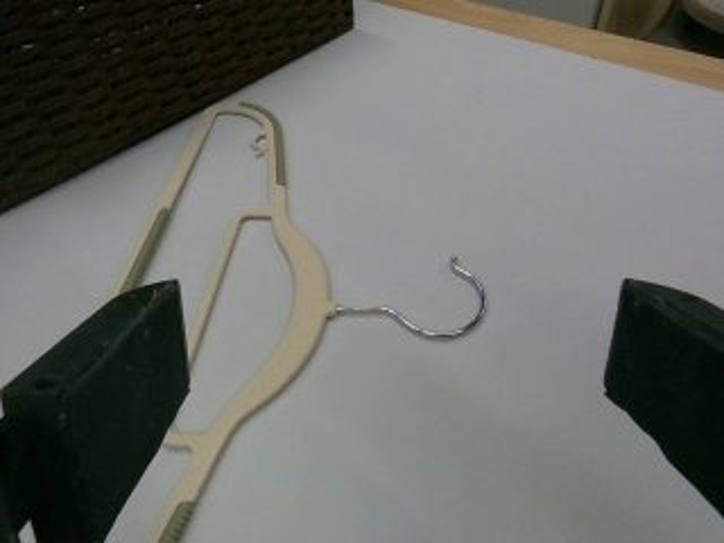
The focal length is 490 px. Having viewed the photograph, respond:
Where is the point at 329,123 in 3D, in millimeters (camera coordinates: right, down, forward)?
(-25, -113, 376)

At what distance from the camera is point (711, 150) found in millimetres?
317

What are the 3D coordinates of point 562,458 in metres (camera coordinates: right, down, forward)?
(0.080, 0.075, 0.198)

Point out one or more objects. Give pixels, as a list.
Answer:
- flat hanger (297, 272)

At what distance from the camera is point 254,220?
0.31 m

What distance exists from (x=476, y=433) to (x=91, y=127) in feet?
1.07

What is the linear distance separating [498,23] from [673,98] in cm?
21.4

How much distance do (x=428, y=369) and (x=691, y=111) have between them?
0.921 feet

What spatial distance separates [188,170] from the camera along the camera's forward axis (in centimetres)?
35.0

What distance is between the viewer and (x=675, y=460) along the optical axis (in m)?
0.08

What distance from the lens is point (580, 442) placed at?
0.20m

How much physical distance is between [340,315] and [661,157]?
0.765 ft

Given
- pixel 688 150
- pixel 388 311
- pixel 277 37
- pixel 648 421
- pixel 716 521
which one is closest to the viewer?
pixel 648 421

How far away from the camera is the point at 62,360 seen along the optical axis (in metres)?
0.07

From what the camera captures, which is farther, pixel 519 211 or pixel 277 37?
pixel 277 37

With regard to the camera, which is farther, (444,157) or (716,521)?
(444,157)

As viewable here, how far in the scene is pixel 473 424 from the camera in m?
0.21

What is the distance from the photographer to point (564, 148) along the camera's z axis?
0.33 meters
